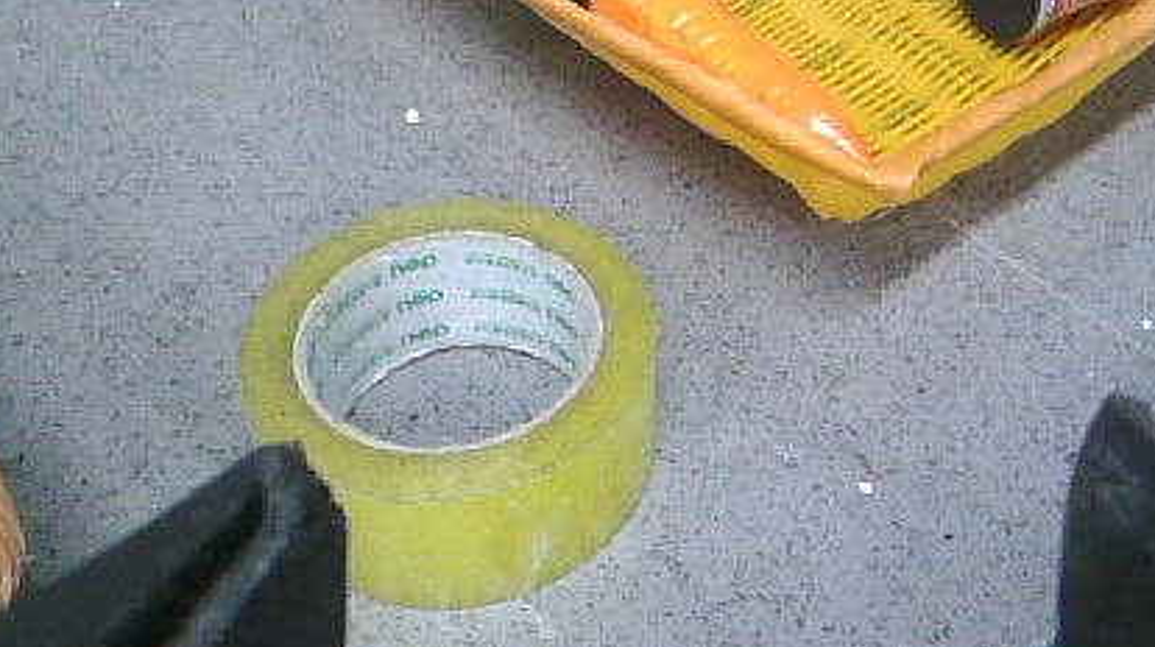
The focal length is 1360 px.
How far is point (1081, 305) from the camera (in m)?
0.454
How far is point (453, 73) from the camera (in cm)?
53.2
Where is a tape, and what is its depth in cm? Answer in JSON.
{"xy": [456, 525], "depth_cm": 34.1}
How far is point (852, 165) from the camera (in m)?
0.395
